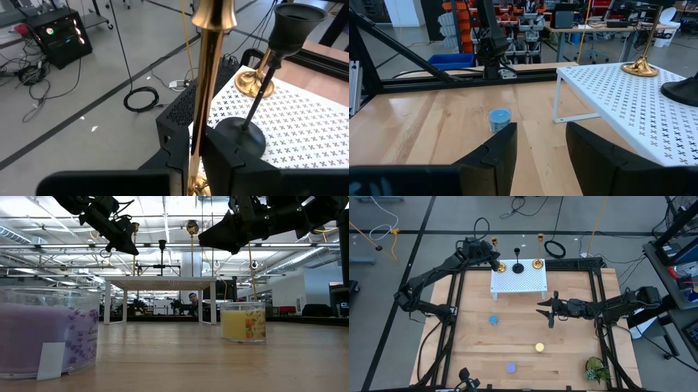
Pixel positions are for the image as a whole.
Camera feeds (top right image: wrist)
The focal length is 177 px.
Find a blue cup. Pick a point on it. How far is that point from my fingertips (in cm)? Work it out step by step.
Where the fingertips would meet: at (541, 128), depth ≈ 10.9 cm
Blue cup: at (499, 118), depth ≈ 38.4 cm
Forward = object depth − fingertip depth = 38.4 − 10.9 = 27.5 cm
Right of the fingertips ≈ -6.4 cm
Down from the fingertips ≈ 2.5 cm
Straight-line distance = √(forward² + right² + down²) = √(27.5² + (-6.4)² + 2.5²) = 28.3 cm
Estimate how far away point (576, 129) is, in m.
0.092
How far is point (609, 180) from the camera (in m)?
0.060
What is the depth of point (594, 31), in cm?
212.7
